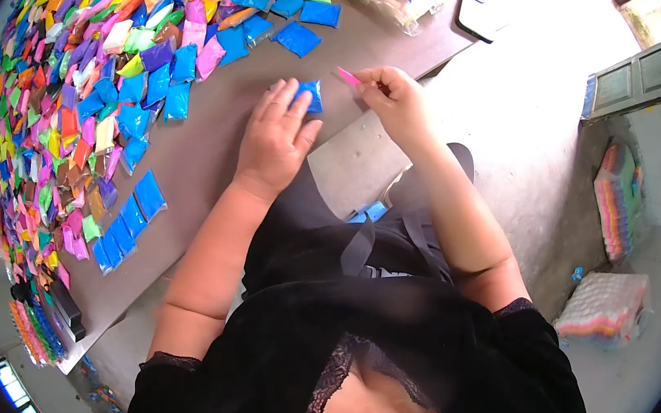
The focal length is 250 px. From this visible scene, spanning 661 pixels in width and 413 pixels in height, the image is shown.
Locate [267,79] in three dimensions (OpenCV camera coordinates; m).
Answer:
(-0.095, -0.188, 0.333)

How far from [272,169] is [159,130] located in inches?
9.65

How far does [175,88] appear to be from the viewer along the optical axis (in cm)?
31.5

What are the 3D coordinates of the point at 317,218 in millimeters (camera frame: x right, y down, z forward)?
(-22, 21, 447)

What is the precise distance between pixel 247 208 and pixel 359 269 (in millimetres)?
160

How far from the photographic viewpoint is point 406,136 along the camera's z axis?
0.902 feet

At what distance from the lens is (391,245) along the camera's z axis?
1.226 feet

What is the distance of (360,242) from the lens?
0.33m

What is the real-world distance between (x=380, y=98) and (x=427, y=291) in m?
0.24

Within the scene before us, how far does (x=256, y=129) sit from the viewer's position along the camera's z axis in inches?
11.17

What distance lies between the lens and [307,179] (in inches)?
21.47

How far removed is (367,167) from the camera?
100.3 cm

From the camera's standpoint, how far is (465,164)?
513 millimetres

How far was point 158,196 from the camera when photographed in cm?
33.8

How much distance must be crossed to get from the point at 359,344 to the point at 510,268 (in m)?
0.22

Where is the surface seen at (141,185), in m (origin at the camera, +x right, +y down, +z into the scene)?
(-0.326, -0.030, 0.341)

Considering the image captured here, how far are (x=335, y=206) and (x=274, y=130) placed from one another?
710 millimetres
